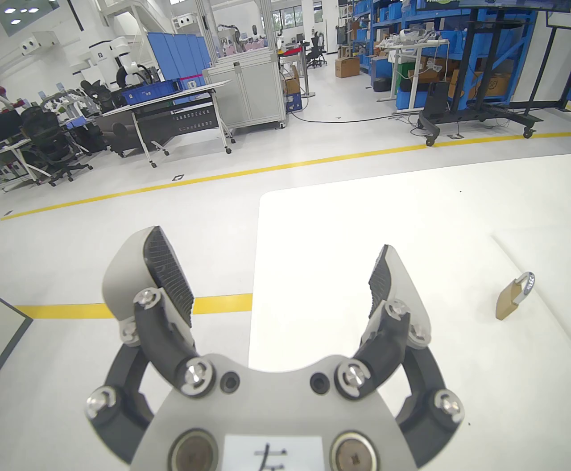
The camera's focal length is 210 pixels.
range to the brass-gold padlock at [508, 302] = 23 cm
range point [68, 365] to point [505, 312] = 173 cm
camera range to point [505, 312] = 24 cm
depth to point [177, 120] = 264 cm
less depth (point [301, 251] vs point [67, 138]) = Point [301, 251]
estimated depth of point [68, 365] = 105 cm
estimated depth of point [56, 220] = 229 cm
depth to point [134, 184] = 255 cm
